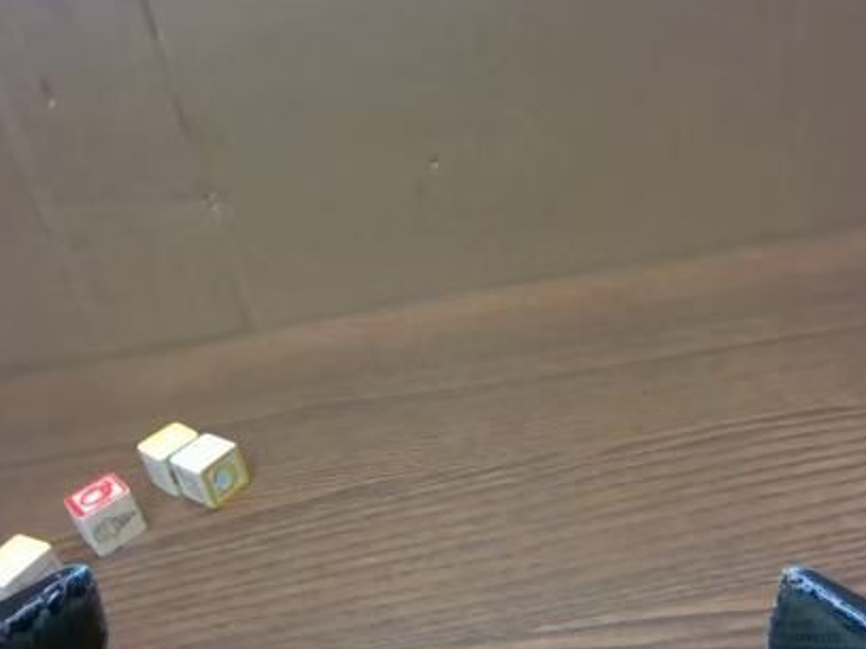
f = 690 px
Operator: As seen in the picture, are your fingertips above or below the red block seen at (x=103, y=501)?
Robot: below
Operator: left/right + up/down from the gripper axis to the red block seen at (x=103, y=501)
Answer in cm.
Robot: 18.9cm left and 16.8cm down
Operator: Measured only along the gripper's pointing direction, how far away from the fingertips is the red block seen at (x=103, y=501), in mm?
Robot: around 247mm
